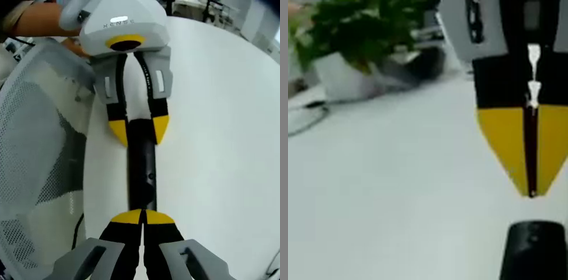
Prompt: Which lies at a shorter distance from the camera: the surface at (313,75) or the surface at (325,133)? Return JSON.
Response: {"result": "surface at (325,133)"}

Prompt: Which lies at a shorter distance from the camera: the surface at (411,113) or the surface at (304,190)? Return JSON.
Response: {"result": "surface at (304,190)"}

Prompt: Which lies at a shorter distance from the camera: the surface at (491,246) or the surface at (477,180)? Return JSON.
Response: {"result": "surface at (491,246)"}

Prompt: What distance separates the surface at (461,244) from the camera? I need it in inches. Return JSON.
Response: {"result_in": 7.7}

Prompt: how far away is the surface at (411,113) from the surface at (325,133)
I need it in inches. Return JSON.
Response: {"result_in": 6.3}

